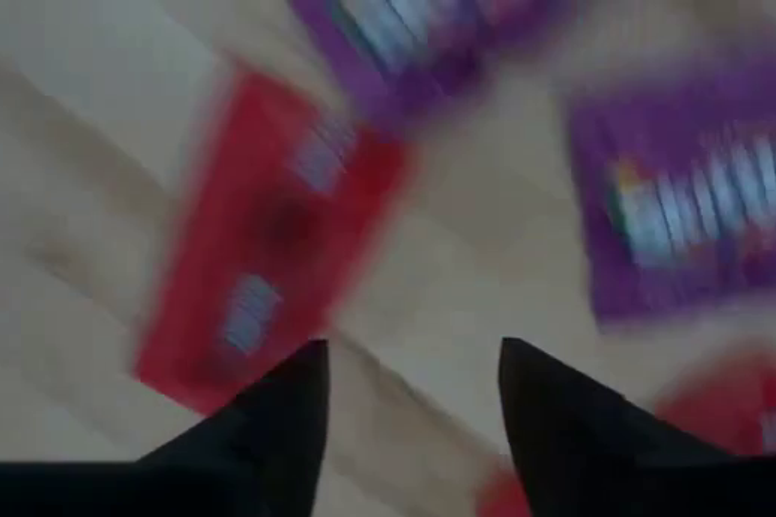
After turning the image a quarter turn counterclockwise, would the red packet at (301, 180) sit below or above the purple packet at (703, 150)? below
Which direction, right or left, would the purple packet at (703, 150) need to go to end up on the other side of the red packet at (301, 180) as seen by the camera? left
